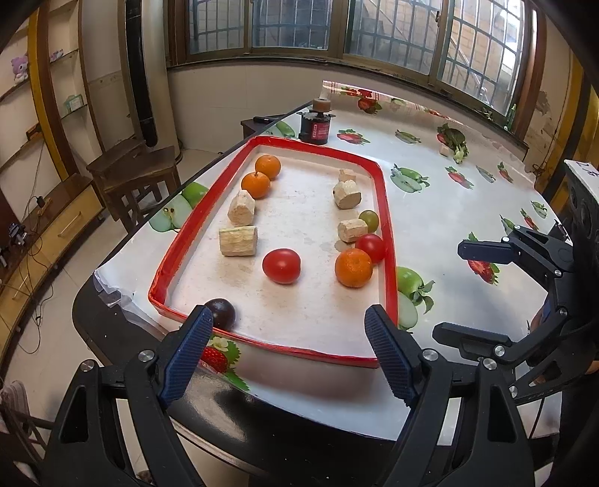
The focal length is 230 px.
[INFO] camera range to the black jar at (315, 129) (m): 0.397
[INFO] camera-nearest of the counter at (449, 210) and the green grape at (369, 220): green grape
[INFO] the dark plum at (221, 313) distance from lens (m): 0.168
[INFO] depth at the smaller tomato at (371, 247) (m): 0.219
[INFO] farther from camera (the point at (252, 87) vs the red-rimmed tray at (386, 210)): point at (252, 87)
[INFO] depth to the red tomato at (282, 265) (m): 0.197
[INFO] farther target (the point at (163, 330), the point at (304, 288)): point at (304, 288)
[INFO] depth to the point at (371, 175) (m): 0.341
